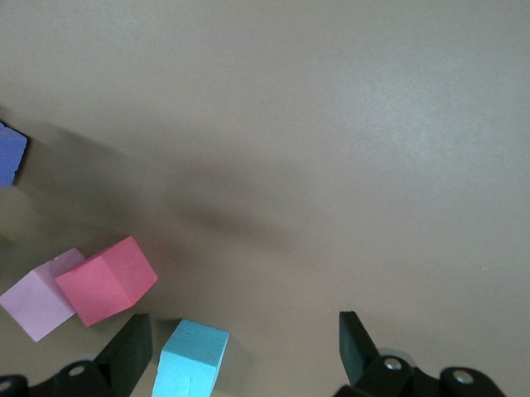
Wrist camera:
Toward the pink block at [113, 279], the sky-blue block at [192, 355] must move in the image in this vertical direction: up.
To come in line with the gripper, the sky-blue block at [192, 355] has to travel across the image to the right.
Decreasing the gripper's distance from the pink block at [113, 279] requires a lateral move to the left.
